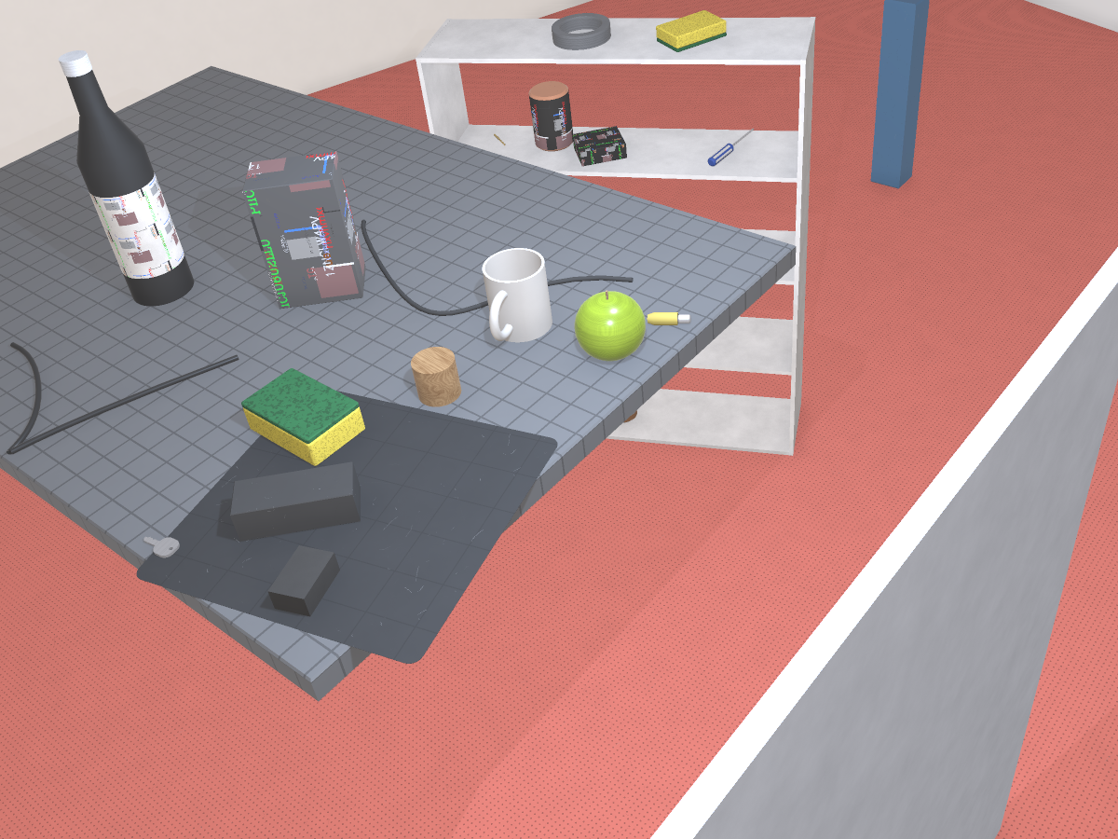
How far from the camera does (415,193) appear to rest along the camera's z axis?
5.118ft

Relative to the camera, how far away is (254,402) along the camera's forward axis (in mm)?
1186

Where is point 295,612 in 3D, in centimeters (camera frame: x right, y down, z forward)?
(-22.8, 16.7, 100.8)

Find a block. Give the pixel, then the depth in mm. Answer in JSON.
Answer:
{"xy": [304, 581], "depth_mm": 1006}

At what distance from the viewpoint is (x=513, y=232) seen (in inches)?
57.32

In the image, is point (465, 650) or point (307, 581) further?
point (465, 650)

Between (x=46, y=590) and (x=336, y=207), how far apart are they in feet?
4.795

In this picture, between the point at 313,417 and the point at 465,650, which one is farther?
the point at 465,650

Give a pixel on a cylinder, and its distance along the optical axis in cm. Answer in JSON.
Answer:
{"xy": [436, 377], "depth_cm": 118.2}

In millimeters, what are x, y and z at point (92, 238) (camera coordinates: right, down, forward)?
(-627, -243, 1561)

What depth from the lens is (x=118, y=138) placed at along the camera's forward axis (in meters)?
1.295

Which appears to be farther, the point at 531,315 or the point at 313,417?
the point at 531,315

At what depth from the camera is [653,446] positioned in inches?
98.83

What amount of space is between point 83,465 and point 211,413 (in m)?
0.137

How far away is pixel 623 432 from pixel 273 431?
1437mm

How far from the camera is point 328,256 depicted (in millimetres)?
1339

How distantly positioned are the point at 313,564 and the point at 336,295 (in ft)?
1.473

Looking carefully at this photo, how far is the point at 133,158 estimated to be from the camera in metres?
1.307

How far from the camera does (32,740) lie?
6.851ft
